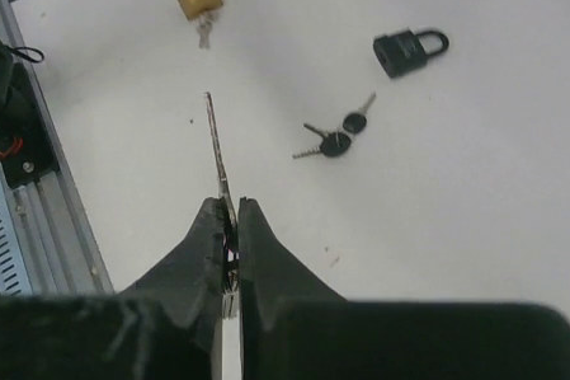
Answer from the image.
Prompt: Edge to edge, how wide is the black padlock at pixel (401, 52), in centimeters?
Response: 5.1

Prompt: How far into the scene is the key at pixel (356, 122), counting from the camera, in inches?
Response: 23.5

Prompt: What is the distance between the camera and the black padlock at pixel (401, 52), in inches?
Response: 23.8

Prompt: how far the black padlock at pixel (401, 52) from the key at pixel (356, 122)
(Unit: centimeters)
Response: 10.5

